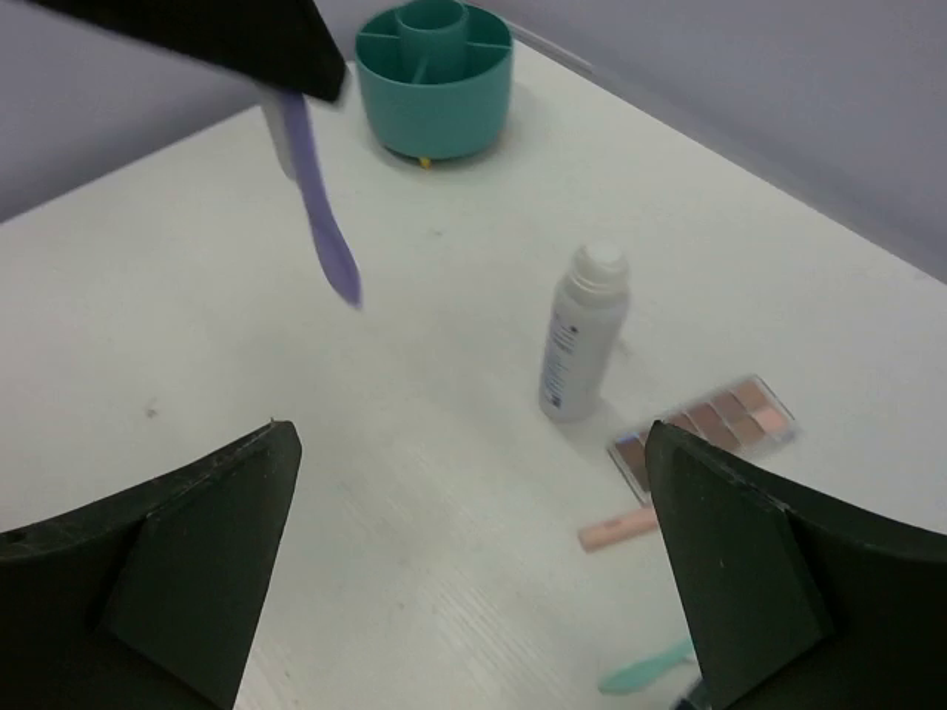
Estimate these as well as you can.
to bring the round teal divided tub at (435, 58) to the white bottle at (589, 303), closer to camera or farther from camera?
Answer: closer
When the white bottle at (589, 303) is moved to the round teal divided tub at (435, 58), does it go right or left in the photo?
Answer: left
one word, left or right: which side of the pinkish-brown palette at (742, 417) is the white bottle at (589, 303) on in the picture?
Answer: left
